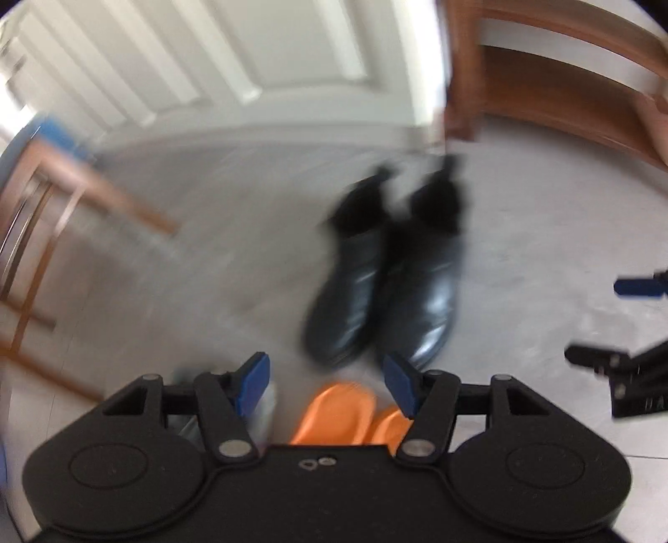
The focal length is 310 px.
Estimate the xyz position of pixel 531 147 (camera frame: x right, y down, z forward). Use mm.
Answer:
(398, -277, 471)

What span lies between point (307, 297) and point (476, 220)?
302 millimetres

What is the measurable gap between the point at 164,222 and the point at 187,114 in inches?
11.19

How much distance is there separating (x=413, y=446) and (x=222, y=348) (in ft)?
1.638

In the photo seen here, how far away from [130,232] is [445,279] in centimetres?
80.0

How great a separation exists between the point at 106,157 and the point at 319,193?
1073 millimetres

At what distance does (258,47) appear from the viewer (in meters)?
0.415

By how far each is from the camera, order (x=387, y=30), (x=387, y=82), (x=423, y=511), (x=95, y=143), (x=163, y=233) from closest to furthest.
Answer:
(x=423, y=511) < (x=387, y=30) < (x=387, y=82) < (x=163, y=233) < (x=95, y=143)

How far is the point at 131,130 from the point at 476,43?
0.963 meters

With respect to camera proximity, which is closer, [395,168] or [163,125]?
[395,168]

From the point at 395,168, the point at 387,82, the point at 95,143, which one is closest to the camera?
the point at 387,82

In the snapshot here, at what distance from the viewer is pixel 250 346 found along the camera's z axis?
49.8 cm

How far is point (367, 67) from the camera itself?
406 mm

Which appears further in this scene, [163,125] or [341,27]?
[163,125]

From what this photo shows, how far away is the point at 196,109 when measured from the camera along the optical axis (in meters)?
0.619

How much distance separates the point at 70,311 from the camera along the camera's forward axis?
0.728 meters

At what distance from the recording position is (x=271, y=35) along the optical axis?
0.383m

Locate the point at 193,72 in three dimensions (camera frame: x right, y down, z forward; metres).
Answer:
(-0.286, -0.458, 0.501)

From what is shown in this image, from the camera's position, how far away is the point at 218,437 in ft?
0.210

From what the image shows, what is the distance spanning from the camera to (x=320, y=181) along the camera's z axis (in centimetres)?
58.0

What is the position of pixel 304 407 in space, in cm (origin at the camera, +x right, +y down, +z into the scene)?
(-3.5, 17.3, 43.3)

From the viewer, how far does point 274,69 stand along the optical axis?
460 millimetres
